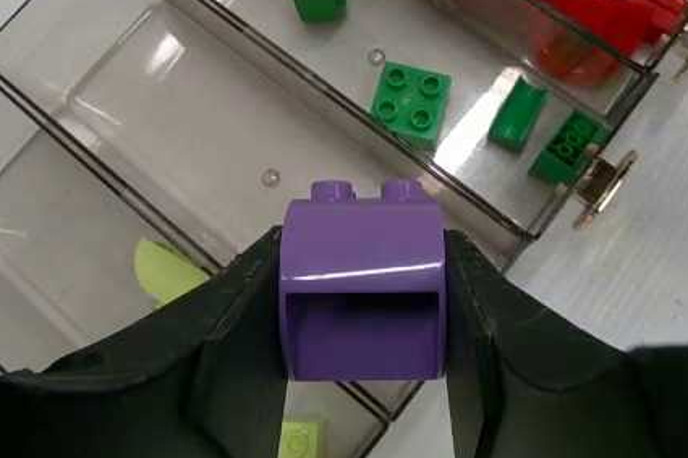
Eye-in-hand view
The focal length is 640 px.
Look at the small green lego located at column 411, row 94. Is the purple brick located at column 361, row 292 closer to the camera than that, or farther? -> Closer.
The small green lego located at column 411, row 94 right or left of gripper? -> Right.
